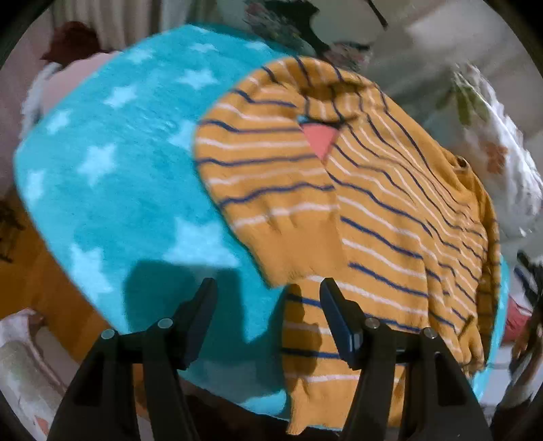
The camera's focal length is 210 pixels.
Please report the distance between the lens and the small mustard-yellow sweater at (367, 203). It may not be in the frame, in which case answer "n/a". The small mustard-yellow sweater at (367, 203) lies at roughly 0.200 metres from the camera.
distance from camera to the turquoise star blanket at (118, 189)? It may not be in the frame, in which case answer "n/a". The depth at the turquoise star blanket at (118, 189) is 0.147 metres.
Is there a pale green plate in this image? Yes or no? no
